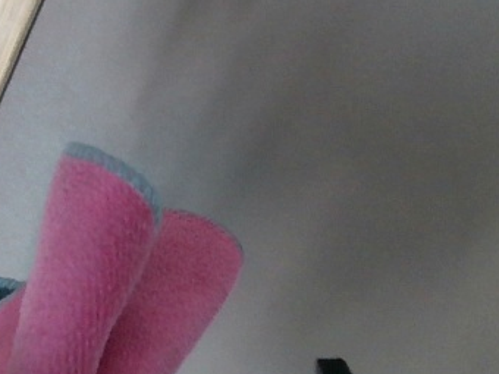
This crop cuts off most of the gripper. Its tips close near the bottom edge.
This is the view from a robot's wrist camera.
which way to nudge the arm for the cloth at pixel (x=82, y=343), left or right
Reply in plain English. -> Should be left.
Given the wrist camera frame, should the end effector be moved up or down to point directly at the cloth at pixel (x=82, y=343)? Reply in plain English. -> Up.
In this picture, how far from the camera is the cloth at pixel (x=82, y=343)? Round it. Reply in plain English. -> Its depth is about 16 cm.
